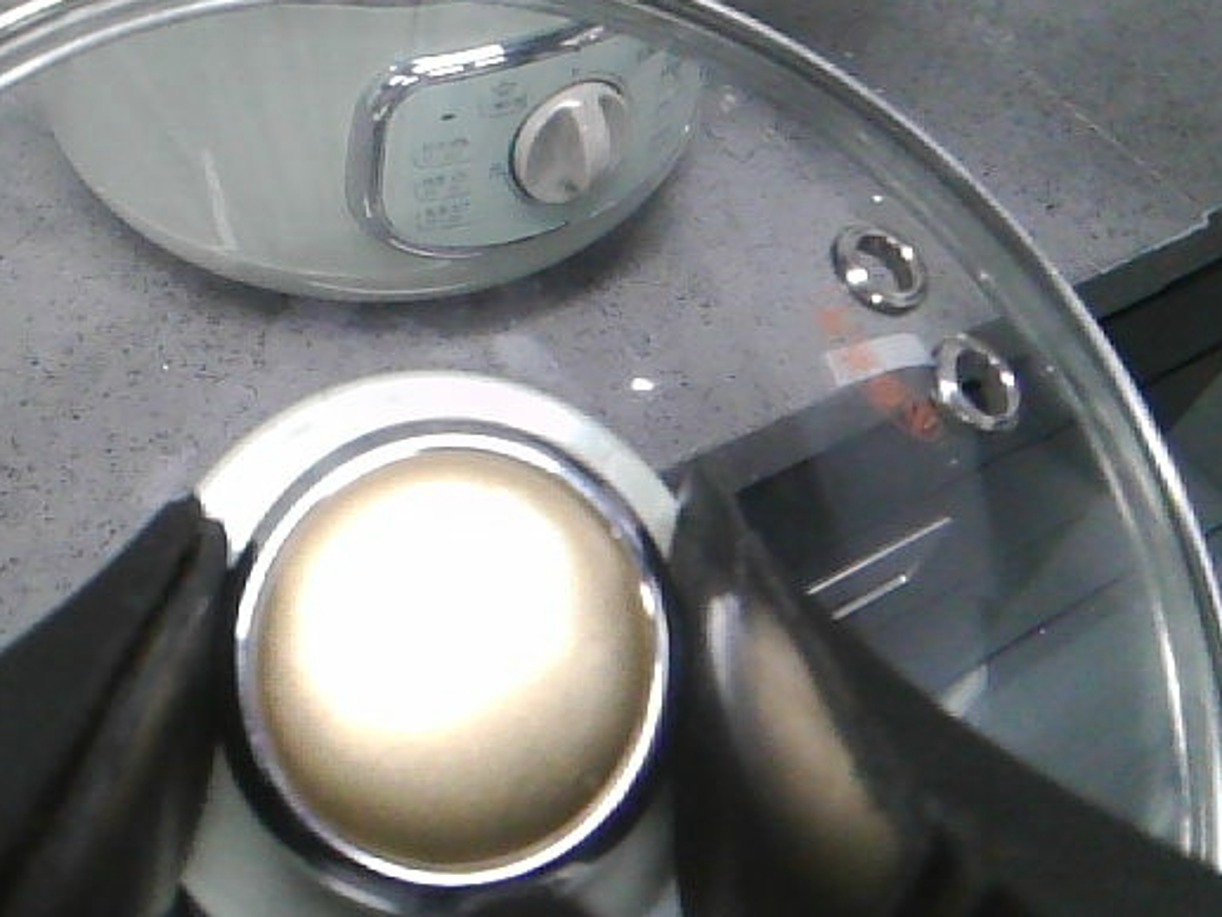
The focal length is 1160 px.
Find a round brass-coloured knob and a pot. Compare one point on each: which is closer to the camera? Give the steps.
Round brass-coloured knob: at (452, 622), depth ≈ 10.6 cm
Pot: at (478, 145), depth ≈ 32.4 cm
Comparison: 10.6 < 32.4
Answer: round brass-coloured knob
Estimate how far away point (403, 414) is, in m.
0.12
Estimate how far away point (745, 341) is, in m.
0.40
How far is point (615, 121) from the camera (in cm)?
33.4
